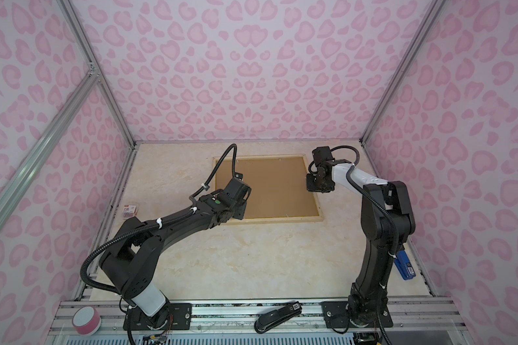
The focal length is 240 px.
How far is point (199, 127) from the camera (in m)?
1.199
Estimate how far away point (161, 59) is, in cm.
94.6
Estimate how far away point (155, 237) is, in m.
0.469
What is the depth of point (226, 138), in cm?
125.2
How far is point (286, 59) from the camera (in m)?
0.946
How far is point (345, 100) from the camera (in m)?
1.098
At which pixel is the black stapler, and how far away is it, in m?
(269, 319), 0.692 m
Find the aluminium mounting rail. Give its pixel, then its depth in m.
(427, 318), 0.747 m
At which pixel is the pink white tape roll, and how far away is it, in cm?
(86, 320), 69.2 cm
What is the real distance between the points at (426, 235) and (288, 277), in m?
0.532
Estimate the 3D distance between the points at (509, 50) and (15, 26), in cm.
125.9
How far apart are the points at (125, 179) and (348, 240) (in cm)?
96.9
